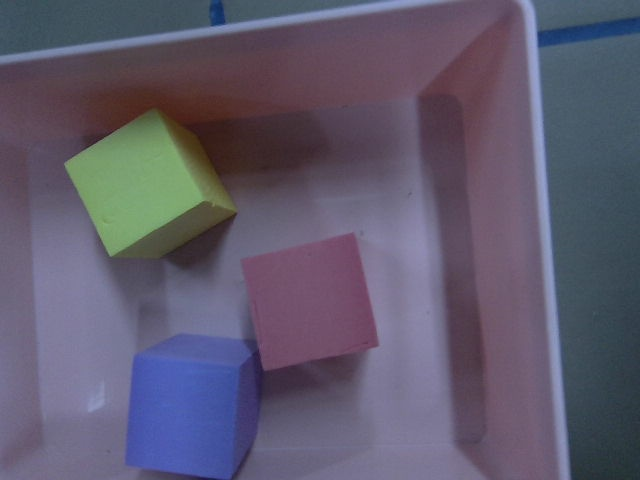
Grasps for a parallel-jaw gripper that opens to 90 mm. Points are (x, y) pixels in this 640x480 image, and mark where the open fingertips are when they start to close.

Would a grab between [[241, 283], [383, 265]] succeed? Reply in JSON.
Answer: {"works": true}

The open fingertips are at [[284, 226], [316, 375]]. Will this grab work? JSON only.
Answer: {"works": true}

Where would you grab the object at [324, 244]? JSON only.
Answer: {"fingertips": [[246, 311], [387, 280]]}

